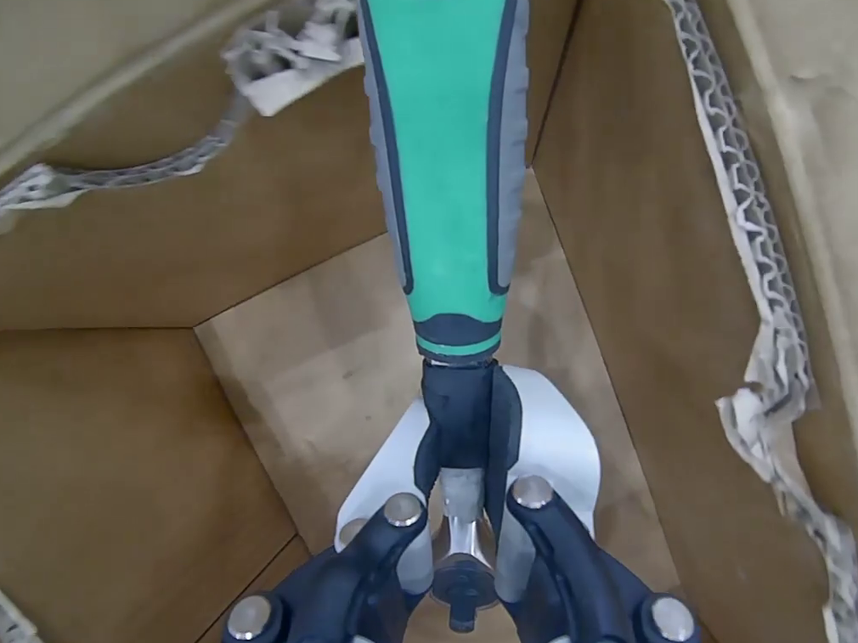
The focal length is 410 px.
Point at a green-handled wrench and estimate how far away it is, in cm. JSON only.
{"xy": [444, 18], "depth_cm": 5.8}
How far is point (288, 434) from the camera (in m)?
0.26
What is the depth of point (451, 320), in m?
0.10
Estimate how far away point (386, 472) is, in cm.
9.8
